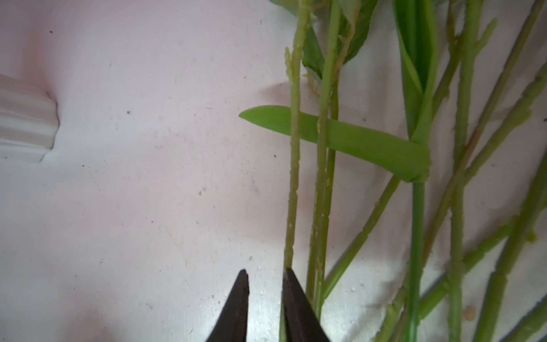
Q1. Tell me the distance from the camera to pixel (116,105). (Unit: cm) Number only.
A1. 18.8

Q2. Give the depth of pixel (223,287) relative to the camera. (Unit: cm) Number only.
A2. 14.8

Q3. Between pixel (415,73) and pixel (83,54), which is nearer the lens?
A3. pixel (415,73)

Q4. How far away from the viewer does pixel (144,16) sit (cm)? Number only.
A4. 18.6

Q5. How far does pixel (65,23) lie from the point of view of this shot (cm)? Number only.
A5. 21.7

Q6. What's the distance from my viewpoint to pixel (122,110) (cm)? Number only.
A6. 18.5

